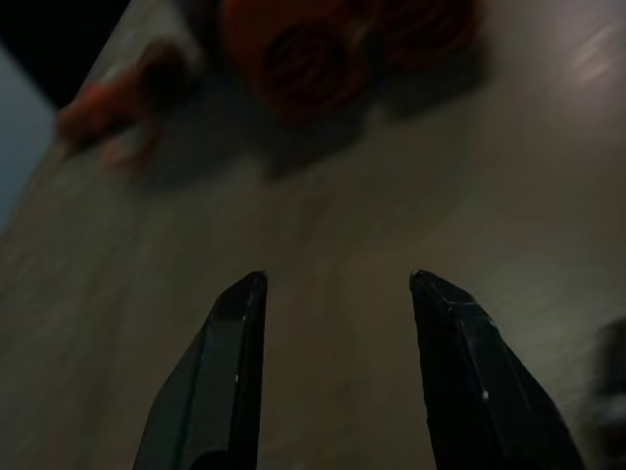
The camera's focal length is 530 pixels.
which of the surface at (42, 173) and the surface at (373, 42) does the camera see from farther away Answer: The surface at (42, 173) is farther.
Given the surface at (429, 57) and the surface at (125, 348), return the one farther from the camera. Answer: The surface at (429, 57), by depth.
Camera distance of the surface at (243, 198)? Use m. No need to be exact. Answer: Depth: 0.27 m.
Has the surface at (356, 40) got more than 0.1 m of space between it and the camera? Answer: yes
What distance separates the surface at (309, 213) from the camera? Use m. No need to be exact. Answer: Estimated at 0.24 m.
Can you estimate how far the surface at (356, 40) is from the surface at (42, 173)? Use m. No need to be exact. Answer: Best guess: 0.28 m.
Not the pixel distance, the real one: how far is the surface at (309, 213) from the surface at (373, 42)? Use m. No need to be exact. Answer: Best guess: 0.11 m.
